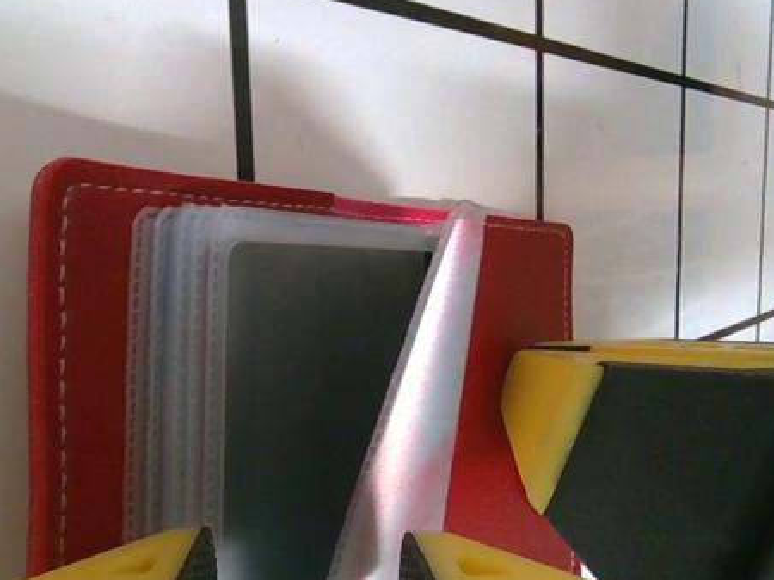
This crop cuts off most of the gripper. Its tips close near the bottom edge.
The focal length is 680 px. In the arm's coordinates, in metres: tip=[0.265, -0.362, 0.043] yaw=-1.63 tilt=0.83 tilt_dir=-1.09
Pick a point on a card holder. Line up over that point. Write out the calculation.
Card holder: pixel (79, 415)
Where the gripper would land: (241, 531)
Gap right in the picture ≈ -0.021 m
Gap up in the picture ≈ 0.020 m
Picture right, in the arm's axes = (cos(yaw), sin(yaw)) = (cos(-1.63), sin(-1.63)) = (-0.059, -0.998)
Picture up, in the arm's axes = (-sin(yaw), cos(yaw)) = (0.998, -0.059)
Move = gap right × picture right + gap up × picture up = -0.021 × (-0.059, -0.998) + 0.020 × (0.998, -0.059) = (0.021, 0.020) m
Goal = tip + move = (0.265, -0.362) + (0.021, 0.020) = (0.286, -0.342) m
Length of the move = √(0.021² + 0.020²) = 0.029 m
Already lined up (within 0.02 m)? 0.029 ≥ 0.02, so no
